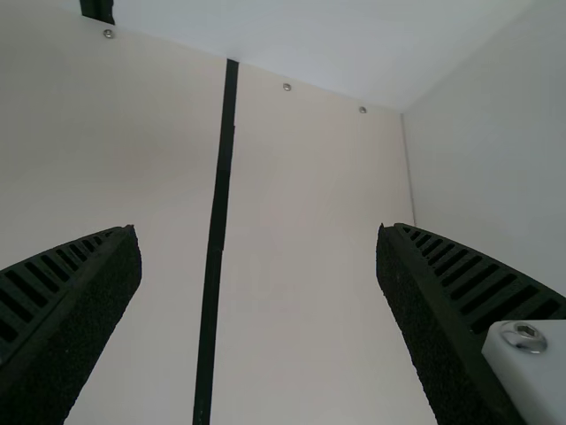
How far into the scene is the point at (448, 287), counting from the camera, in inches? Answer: 3.2 inches
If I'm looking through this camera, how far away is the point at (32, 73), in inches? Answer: 15.9 inches
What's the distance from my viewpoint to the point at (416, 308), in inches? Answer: 3.3 inches
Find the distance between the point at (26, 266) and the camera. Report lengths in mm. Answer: 85 millimeters
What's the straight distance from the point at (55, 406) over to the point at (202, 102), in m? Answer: 0.457 meters
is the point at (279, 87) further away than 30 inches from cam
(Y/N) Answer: N
